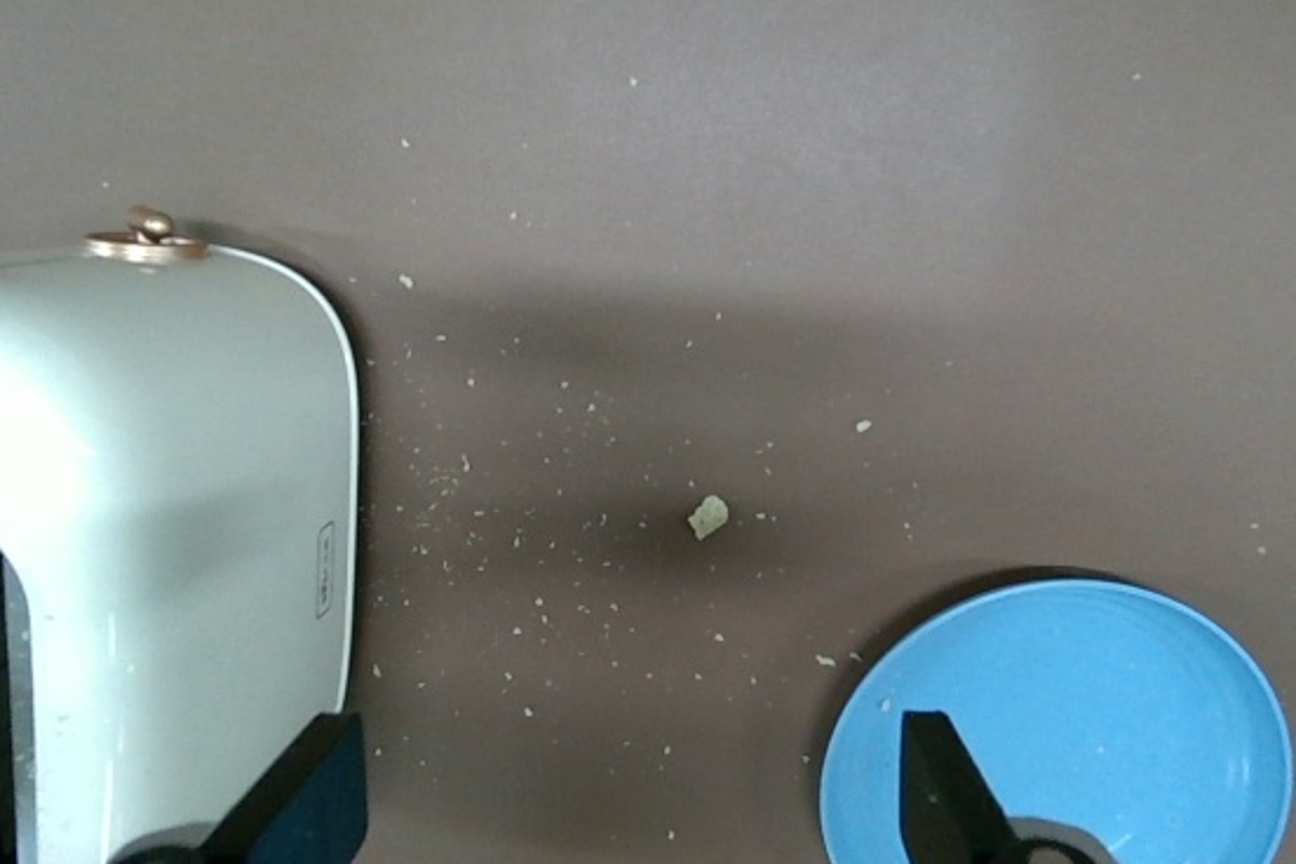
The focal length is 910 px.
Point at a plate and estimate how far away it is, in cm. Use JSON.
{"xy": [1111, 712], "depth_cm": 39.7}
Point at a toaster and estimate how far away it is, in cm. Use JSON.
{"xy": [146, 388], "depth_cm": 24.5}
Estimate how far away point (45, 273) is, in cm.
26.3
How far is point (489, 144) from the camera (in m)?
0.360
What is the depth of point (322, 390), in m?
0.340
